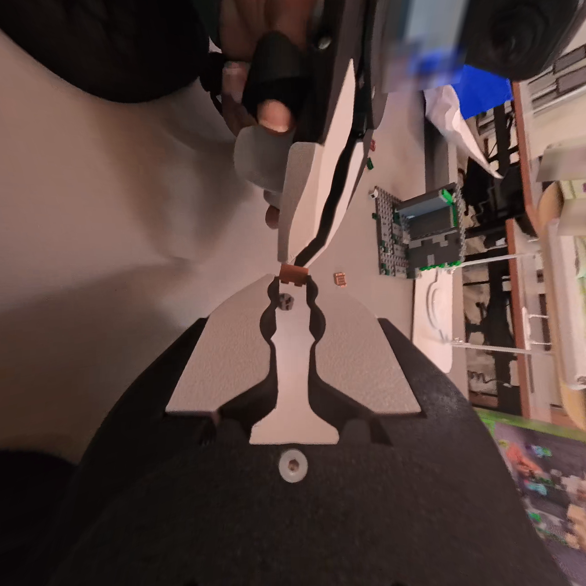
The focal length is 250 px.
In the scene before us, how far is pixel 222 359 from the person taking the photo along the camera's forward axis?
0.078m

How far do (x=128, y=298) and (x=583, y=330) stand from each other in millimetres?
475

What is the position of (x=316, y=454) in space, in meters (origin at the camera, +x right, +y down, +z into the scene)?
(0.005, 0.034, 0.051)

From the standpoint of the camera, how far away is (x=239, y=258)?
20.1 cm

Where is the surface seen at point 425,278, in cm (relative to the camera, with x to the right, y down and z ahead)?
(23.0, -2.5, 42.9)

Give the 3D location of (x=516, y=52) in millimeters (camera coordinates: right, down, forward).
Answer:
(106, -114, 117)

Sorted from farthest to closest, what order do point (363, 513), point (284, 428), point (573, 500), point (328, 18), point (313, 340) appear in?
1. point (573, 500)
2. point (313, 340)
3. point (284, 428)
4. point (328, 18)
5. point (363, 513)

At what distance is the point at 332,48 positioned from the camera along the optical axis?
9.5 centimetres

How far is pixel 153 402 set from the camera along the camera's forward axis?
6.5cm

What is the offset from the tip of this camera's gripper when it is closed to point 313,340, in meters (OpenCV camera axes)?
(0.021, 0.056, 0.103)

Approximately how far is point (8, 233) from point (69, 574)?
0.152 metres

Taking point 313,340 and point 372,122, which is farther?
point 313,340

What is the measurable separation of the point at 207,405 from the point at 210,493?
0.022 m

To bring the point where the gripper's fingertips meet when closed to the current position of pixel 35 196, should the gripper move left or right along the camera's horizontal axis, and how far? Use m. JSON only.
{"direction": "left", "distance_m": 0.134}

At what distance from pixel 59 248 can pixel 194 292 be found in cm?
7.4

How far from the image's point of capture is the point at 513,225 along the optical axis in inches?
54.03

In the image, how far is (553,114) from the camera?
140.96 inches

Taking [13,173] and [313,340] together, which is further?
[313,340]

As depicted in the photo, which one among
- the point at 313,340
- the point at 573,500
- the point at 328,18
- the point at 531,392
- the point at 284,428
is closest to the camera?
the point at 328,18

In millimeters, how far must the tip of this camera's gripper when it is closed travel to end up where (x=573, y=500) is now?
548

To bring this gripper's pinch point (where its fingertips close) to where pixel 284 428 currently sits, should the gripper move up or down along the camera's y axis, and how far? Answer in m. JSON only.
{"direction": "down", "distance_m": 0.127}

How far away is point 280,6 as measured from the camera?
0.112 metres

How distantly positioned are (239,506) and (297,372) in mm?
191

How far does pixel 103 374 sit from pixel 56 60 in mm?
171

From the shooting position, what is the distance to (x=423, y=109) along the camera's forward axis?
504 millimetres

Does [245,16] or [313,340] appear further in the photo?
[313,340]

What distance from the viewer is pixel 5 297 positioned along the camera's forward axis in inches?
4.63
